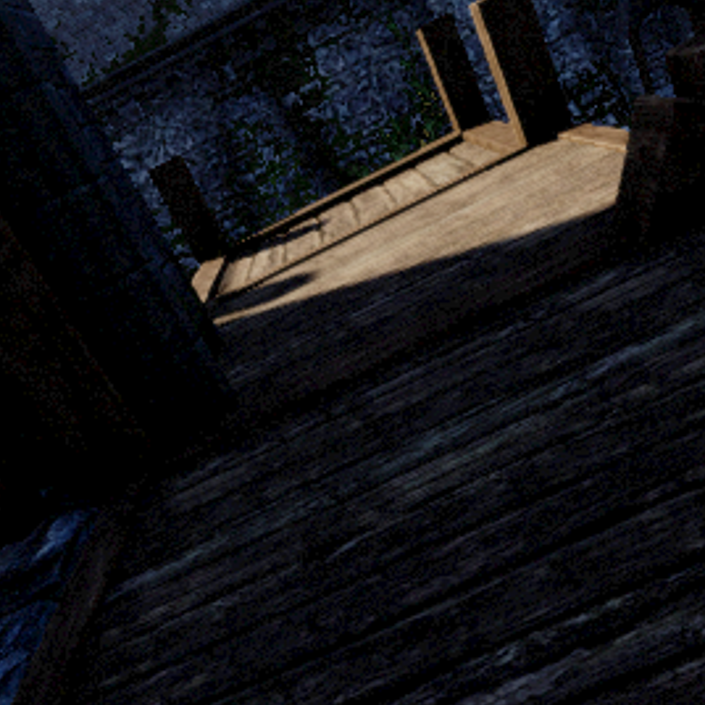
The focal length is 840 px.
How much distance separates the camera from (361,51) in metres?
26.3

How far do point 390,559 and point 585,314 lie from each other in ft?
4.21

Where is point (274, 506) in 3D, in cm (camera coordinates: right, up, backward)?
(-24, -50, -264)

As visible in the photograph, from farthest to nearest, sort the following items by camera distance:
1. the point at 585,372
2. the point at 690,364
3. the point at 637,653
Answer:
the point at 585,372
the point at 690,364
the point at 637,653

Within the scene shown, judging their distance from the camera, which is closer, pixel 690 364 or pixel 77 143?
pixel 690 364

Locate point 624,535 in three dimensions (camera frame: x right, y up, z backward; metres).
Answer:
(0.57, -0.38, -1.69)

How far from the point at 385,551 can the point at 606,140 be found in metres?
3.72

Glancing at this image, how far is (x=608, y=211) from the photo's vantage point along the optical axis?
12.7ft

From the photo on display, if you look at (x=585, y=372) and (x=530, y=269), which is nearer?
(x=585, y=372)

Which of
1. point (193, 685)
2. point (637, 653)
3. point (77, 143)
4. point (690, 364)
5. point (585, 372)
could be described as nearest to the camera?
point (637, 653)

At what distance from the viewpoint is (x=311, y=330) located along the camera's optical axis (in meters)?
4.43

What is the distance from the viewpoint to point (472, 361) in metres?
2.99

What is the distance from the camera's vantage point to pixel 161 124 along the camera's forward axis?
26.6m

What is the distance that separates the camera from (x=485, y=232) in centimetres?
458

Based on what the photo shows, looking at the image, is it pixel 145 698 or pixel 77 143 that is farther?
pixel 77 143

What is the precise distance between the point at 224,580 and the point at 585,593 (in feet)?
3.71

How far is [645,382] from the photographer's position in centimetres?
226

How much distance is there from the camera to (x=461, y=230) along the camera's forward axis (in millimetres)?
4921

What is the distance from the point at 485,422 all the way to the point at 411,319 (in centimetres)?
134

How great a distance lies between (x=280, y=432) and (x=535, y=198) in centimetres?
229

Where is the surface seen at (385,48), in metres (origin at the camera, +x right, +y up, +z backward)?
(1.05, 8.56, -26.31)

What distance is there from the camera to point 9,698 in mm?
2368

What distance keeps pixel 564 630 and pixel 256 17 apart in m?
26.0
